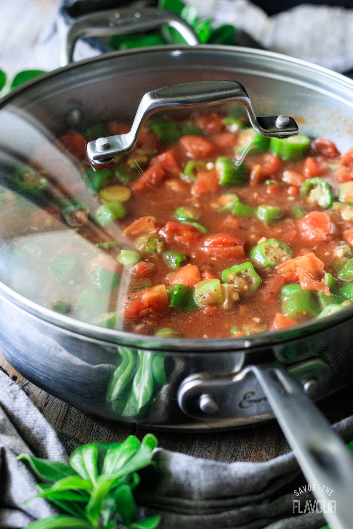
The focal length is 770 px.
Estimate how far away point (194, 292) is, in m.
0.450
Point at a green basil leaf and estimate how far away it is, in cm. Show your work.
Location: (48, 468)
Edges: (17, 458), (76, 475)
Size in the image = sqrt((76 - 17)**2 + (475 - 458)**2) = 61 px
Actual size ~ 3.2 cm
Depth = focal length * actual size / size in the image = 770 * 3.2 / 61 = 40.4 cm
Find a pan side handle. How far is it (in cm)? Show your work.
Location: (121, 26)
Edges: (60, 34), (182, 19)
Size in the image = sqrt((182 - 60)**2 + (34 - 19)**2) = 123 px
Actual size ~ 8.7 cm
Depth = focal length * actual size / size in the image = 770 * 8.7 / 123 = 54.5 cm
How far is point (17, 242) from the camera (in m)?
0.442
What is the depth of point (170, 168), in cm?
49.8
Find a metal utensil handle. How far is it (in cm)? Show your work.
Location: (184, 101)
Edges: (89, 142), (290, 117)
Size in the image = sqrt((290 - 89)**2 + (142 - 117)**2) = 203 px
Actual size ~ 11.4 cm
Depth = focal length * actual size / size in the image = 770 * 11.4 / 203 = 43.2 cm
